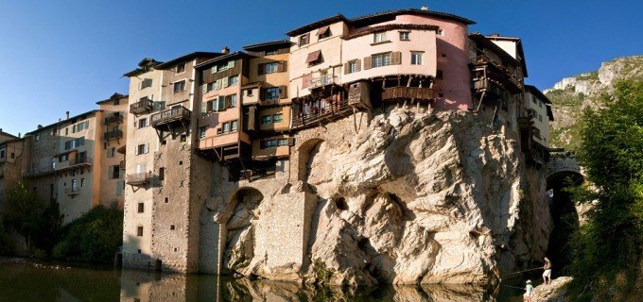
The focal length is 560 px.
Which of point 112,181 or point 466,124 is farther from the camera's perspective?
point 112,181

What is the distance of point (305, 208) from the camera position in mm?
47500

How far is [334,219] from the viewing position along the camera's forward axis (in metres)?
46.9

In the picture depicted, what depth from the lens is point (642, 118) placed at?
27.3 m

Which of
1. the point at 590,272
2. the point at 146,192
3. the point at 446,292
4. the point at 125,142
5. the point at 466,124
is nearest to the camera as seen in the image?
the point at 590,272

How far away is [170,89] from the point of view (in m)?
61.6

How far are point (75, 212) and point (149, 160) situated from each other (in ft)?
73.7

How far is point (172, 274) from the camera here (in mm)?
54125

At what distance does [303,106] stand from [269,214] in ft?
36.9

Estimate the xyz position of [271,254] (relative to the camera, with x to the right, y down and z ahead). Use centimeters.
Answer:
(-431, 900, 4825)

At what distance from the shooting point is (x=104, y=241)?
64.2 meters

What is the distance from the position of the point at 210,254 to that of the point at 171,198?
7.20 meters

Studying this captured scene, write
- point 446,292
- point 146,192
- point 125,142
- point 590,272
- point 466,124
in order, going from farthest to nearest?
point 125,142 > point 146,192 > point 466,124 > point 446,292 > point 590,272

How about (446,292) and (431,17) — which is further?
(431,17)

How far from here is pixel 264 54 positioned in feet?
190

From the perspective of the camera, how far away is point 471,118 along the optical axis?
49656mm

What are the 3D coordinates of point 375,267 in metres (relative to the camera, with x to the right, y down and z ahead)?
(4.57, 9.81, 46.66)

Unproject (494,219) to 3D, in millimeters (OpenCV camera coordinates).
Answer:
(15154, 6020, 48750)

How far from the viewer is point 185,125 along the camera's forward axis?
58312mm

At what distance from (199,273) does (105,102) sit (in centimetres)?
3578

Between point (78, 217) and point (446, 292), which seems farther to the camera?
point (78, 217)

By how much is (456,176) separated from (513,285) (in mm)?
9905

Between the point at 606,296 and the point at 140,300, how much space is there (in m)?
28.1
